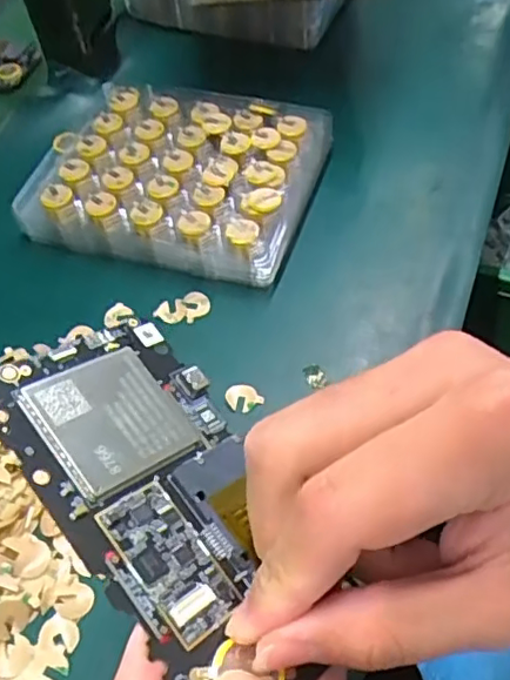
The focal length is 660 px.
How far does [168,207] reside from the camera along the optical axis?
415 mm

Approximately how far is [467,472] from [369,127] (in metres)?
0.399

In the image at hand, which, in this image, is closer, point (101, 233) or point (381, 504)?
point (381, 504)

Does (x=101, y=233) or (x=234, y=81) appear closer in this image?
(x=101, y=233)

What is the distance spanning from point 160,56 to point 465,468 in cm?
49.9

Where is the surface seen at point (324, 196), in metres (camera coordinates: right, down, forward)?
(0.047, -0.095, 0.445)

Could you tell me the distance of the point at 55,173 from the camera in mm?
436

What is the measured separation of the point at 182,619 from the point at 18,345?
0.254 meters

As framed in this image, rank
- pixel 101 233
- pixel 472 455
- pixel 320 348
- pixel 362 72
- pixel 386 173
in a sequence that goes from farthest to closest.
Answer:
pixel 362 72, pixel 386 173, pixel 101 233, pixel 320 348, pixel 472 455

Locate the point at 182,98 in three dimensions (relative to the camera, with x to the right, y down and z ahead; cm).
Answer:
(-5.1, -17.1, 48.0)

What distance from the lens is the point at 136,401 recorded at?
8.09 inches

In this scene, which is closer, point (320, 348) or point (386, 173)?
point (320, 348)

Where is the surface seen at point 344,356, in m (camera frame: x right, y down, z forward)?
(0.050, 0.009, 0.367)

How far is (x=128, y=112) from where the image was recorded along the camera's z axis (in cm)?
47.2

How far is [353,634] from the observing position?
160 mm

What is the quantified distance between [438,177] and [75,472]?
34.8 cm

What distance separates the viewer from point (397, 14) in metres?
0.552

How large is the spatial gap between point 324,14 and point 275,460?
0.445m

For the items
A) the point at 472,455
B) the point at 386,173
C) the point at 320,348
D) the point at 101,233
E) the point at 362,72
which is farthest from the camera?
the point at 362,72

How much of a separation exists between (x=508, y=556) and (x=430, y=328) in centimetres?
23.0

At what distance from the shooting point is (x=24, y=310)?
400 millimetres

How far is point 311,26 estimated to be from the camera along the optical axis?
525 mm

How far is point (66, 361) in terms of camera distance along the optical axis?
0.207 meters
